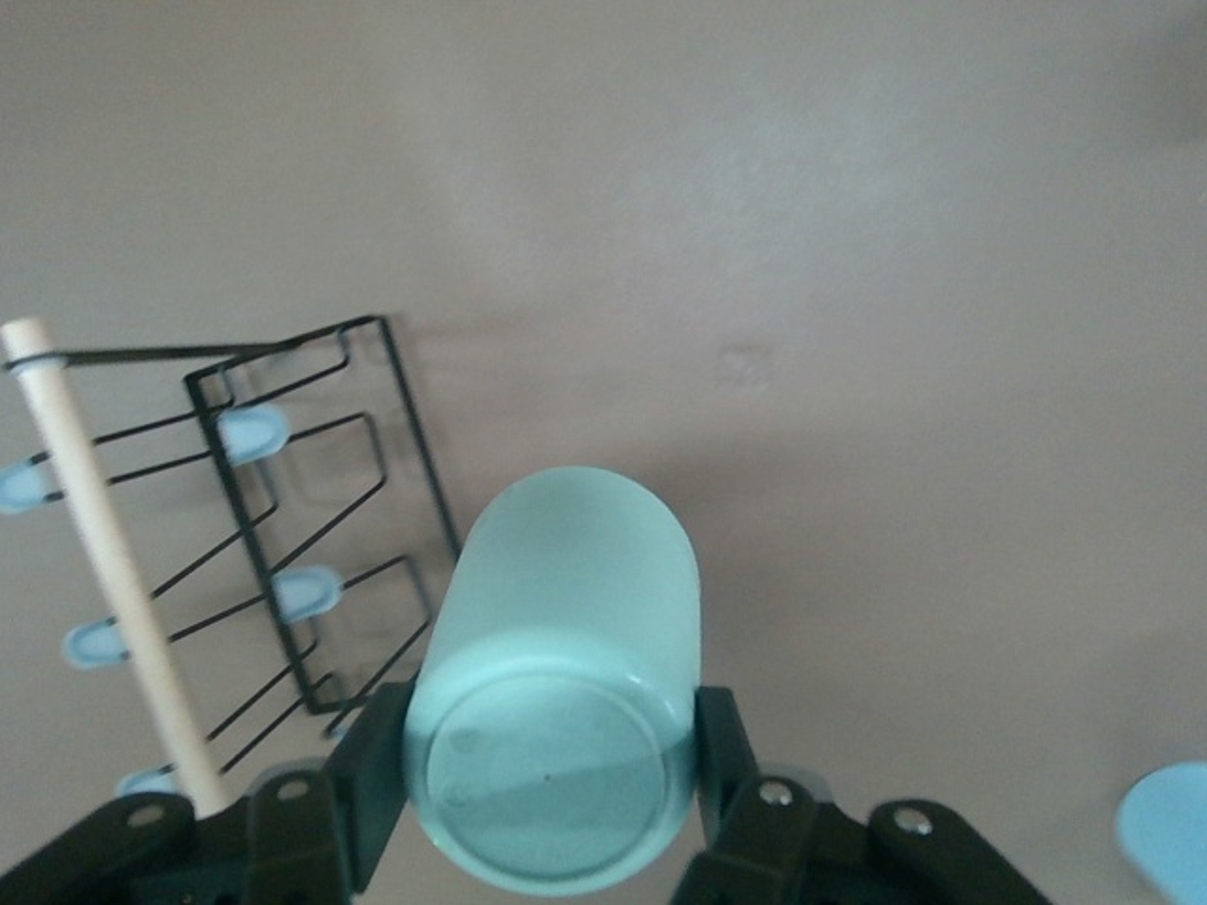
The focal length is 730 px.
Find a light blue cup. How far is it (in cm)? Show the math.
Location: (551, 753)
Edges: (420, 674), (695, 688)
Size in pixels = sqrt((695 - 420)^2 + (688 - 674)^2) = 275 px
Physical size: about 5.1 cm
Distance = focal length * physical size / size in pixels = 730 * 5.1 / 275 = 13.5 cm
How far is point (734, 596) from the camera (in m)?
0.424
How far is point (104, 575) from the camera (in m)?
0.271
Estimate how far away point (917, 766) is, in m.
0.428
